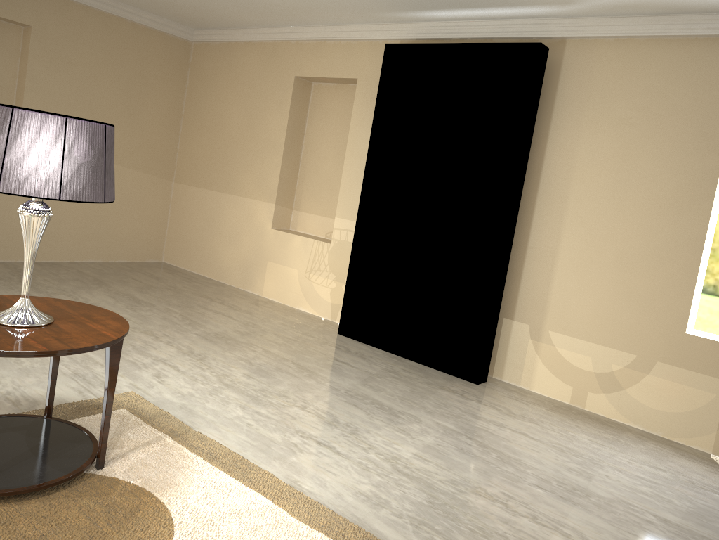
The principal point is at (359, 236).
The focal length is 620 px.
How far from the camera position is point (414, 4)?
13.6ft

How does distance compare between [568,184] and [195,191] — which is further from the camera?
[195,191]

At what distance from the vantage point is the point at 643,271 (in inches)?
142

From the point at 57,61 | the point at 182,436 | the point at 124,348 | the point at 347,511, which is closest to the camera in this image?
the point at 347,511

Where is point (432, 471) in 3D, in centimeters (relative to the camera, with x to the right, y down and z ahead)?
(30, 98, 260)

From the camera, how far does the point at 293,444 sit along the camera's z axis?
2638 mm

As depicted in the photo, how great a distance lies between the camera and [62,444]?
2190 millimetres

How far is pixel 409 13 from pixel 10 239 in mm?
3733

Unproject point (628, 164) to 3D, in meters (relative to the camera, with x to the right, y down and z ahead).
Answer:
(1.59, -0.43, 3.67)

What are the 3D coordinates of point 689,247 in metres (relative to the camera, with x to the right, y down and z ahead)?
(1.84, 0.06, 3.47)

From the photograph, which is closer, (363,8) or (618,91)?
(618,91)

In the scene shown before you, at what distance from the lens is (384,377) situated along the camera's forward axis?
377cm

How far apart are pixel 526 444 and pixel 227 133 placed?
4010mm

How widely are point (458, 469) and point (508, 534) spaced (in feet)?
1.55

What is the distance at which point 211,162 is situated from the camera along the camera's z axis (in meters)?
5.99

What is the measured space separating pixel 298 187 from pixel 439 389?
2547mm

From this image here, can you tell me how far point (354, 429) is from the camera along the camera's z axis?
290 cm

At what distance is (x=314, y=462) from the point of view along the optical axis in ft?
8.21

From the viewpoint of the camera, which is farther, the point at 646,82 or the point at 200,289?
the point at 200,289

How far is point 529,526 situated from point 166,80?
17.2 feet

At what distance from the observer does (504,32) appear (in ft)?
13.6

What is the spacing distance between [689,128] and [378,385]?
2.28 metres

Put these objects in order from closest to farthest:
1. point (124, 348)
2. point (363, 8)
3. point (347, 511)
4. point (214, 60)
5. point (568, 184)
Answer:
point (347, 511) → point (124, 348) → point (568, 184) → point (363, 8) → point (214, 60)
